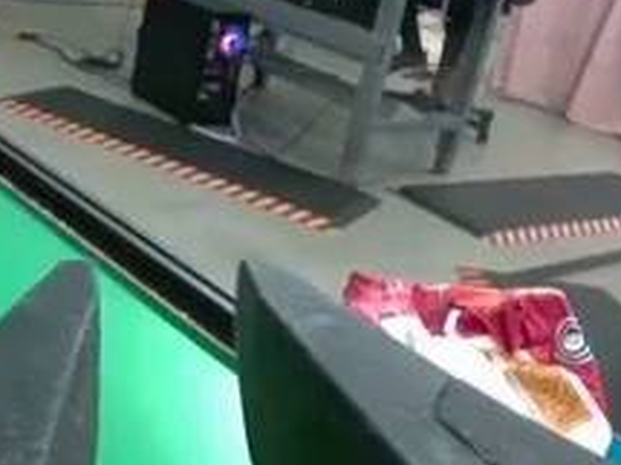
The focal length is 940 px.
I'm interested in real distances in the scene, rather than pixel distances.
What is the direct line distance between point (x=414, y=402) and point (x=608, y=105)?
5.21 m
Now determine: point (x=99, y=232) or point (x=414, y=402), which is farther from the camera?
point (x=99, y=232)
Estimate the depth separation of point (x=437, y=62) relative to point (x=244, y=142).
0.68 m
Tell me if point (x=608, y=105) is nearer to the camera than 3 m. Return a boolean.
false
Give an estimate of the distance between point (x=244, y=142) and point (x=437, y=62).
1.10 m
Tell me if point (x=59, y=232) is farther away than point (x=610, y=281). Return a boolean.
false
